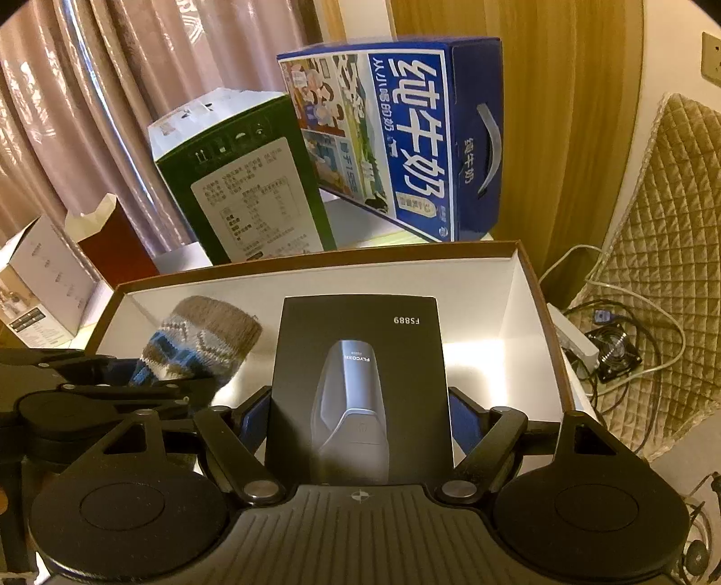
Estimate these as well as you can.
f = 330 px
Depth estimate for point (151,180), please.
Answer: 1.044 m
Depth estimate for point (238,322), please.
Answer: 0.212 m
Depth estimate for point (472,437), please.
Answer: 0.106 m
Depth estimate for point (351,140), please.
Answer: 0.362 m
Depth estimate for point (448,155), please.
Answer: 0.271 m
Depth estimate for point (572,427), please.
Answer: 0.072 m
